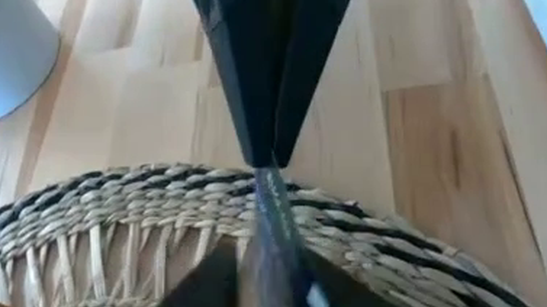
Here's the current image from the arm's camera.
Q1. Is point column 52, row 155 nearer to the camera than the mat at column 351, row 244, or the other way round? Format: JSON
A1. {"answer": "mat at column 351, row 244"}

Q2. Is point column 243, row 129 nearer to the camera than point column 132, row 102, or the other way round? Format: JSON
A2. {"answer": "point column 243, row 129"}

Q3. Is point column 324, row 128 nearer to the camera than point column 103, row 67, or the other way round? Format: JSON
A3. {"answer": "point column 324, row 128"}

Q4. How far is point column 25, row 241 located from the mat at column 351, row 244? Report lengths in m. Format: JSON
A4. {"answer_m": 0.150}

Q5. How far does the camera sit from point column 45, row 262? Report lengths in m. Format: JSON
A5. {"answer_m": 0.201}

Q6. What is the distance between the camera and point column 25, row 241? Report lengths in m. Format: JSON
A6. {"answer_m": 0.209}

